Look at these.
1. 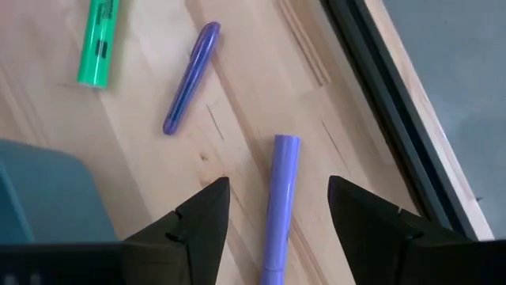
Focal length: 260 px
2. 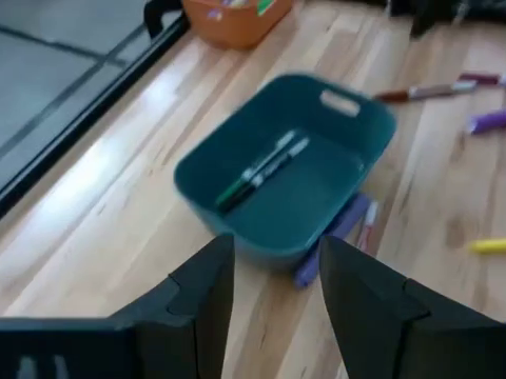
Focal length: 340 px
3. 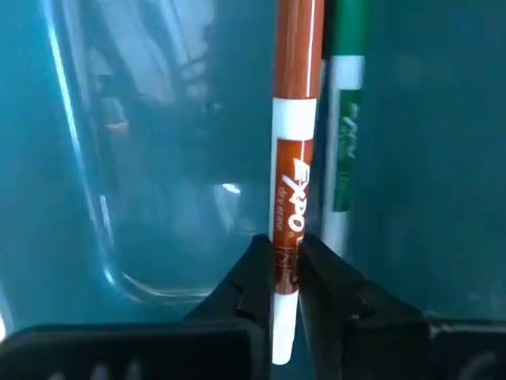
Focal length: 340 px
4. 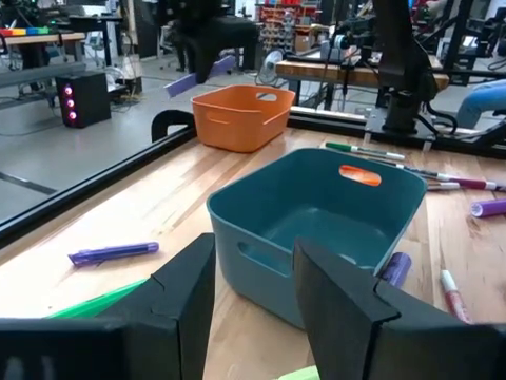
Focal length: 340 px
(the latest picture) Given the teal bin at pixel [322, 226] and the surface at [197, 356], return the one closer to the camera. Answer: The surface at [197, 356]
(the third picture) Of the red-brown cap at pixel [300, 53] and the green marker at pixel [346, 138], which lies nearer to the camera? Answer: The red-brown cap
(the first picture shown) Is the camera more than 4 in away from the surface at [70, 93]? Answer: Yes
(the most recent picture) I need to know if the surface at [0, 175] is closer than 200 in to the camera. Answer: Yes
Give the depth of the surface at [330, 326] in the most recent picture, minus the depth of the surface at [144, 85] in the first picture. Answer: -4.4 in
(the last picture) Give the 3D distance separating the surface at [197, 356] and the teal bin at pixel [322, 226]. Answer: About 13.5 in
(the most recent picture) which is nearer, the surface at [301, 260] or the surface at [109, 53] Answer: The surface at [301, 260]
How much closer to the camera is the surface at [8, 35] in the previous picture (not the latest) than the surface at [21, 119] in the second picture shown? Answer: 69.9 in
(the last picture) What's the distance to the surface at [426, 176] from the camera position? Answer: About 22.0 in
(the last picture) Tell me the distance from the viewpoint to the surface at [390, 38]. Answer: About 23.9 in
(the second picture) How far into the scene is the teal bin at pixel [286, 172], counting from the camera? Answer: About 15.7 in
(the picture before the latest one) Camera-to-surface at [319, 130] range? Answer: About 5.2 in
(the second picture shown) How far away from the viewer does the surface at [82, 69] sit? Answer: About 83.0 in
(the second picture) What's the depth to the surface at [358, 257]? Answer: About 3.4 in
